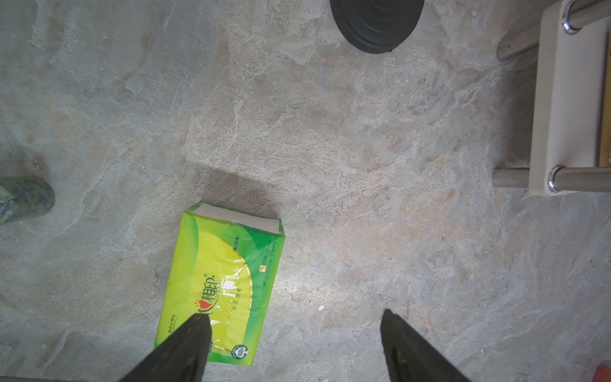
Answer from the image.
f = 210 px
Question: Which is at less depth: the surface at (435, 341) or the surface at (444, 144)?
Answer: The surface at (444, 144) is the nearer one.

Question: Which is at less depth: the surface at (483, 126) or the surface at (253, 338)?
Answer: The surface at (253, 338) is the nearer one.

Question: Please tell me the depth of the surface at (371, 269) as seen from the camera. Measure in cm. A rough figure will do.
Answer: Looks like 29 cm.

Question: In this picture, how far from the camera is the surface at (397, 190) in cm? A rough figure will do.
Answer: About 29 cm from the camera.

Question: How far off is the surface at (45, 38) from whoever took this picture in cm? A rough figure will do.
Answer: It's about 20 cm away.

